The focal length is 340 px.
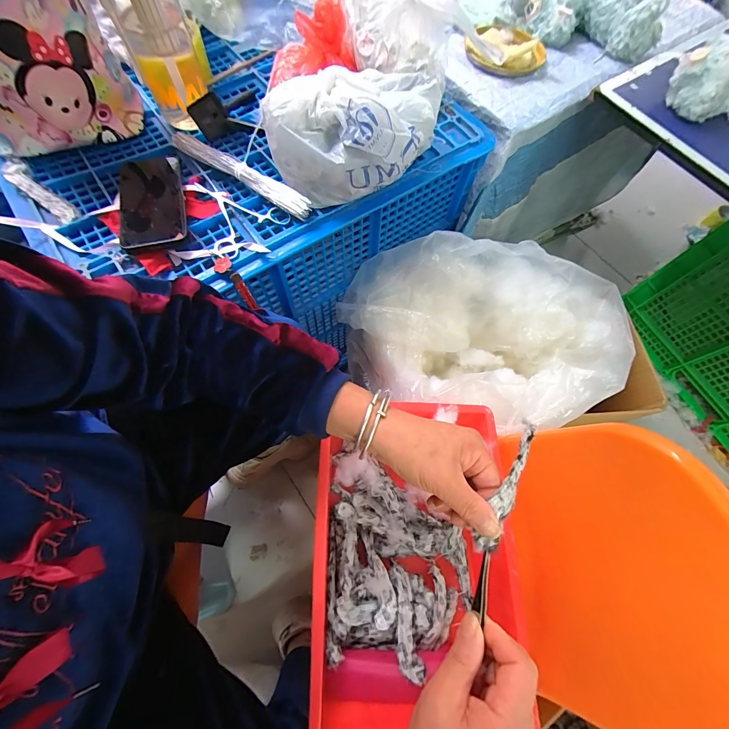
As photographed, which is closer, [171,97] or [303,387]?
[303,387]

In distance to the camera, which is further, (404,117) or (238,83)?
(238,83)

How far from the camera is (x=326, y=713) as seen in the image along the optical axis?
0.369 metres

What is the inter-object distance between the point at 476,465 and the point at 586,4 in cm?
87.7

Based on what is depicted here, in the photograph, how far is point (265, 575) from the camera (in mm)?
742

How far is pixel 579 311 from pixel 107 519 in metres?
0.740

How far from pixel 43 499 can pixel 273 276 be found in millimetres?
342

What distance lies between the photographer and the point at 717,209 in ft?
3.545

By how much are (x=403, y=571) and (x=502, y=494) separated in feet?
0.854

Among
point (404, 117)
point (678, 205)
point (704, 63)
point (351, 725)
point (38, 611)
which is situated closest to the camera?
point (38, 611)

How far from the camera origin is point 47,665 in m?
0.213

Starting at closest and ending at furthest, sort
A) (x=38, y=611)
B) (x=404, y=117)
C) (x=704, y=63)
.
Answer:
(x=38, y=611) → (x=404, y=117) → (x=704, y=63)

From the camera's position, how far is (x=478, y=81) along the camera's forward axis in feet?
1.933

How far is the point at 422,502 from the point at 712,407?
90.5 centimetres

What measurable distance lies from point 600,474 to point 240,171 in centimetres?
57.9

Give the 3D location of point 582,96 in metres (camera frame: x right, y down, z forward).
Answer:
(0.372, -0.457, 0.572)

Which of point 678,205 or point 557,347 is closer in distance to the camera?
point 557,347

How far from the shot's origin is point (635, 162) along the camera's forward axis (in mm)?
975

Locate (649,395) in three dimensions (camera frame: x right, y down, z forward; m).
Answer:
(0.550, 0.060, 0.647)

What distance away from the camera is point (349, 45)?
0.498m

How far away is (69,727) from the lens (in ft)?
0.782

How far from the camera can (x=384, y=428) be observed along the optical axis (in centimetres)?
28.6

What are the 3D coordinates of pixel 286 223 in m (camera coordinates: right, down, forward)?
(-0.106, -0.192, 0.455)
